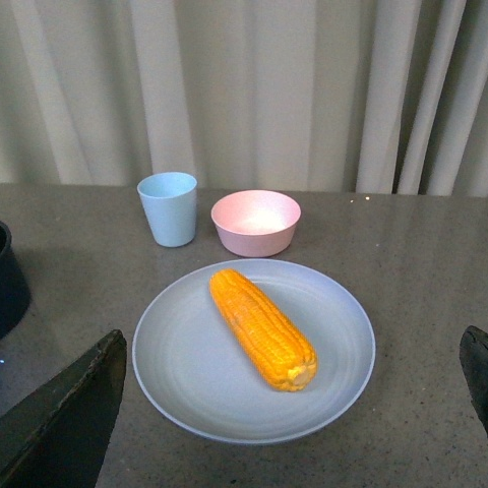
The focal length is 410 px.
axial distance tip to the corn - 19.9 cm
side shift to align with the corn - 0.4 cm left
